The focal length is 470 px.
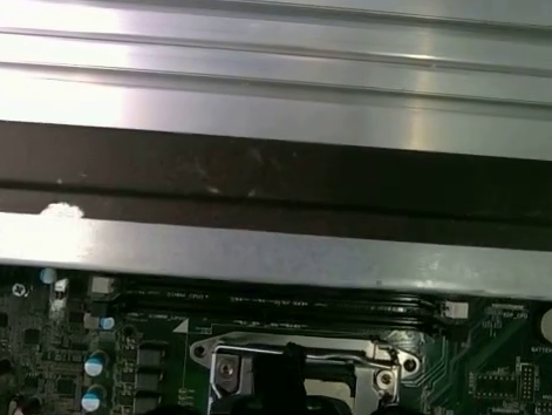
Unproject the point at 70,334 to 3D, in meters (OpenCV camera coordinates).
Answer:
(-0.092, 0.057, 0.204)

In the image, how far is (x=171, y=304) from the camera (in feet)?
0.677

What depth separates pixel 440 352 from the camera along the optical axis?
218 mm

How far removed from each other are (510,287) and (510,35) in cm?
16.1

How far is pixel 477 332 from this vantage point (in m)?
0.219

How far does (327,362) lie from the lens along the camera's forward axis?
208mm

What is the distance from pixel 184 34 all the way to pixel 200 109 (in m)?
0.038

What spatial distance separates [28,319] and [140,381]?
5.8cm

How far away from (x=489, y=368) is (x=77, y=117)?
0.743 feet

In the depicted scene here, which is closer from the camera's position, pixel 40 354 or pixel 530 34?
pixel 40 354

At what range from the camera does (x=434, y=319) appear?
0.209 metres

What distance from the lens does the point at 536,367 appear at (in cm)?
22.2

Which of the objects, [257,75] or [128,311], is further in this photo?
[257,75]

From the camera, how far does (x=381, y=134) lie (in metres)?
0.231

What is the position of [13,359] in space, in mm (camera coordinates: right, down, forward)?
(-118, 68, 202)

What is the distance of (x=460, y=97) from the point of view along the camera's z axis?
235 millimetres

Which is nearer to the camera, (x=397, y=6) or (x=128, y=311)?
(x=128, y=311)

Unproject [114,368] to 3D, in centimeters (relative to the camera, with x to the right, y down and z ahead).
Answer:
(-7.2, 7.2, 20.5)

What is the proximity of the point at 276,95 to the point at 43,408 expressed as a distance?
0.180 meters

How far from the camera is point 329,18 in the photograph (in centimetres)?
23.1

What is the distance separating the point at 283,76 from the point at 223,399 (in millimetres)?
153
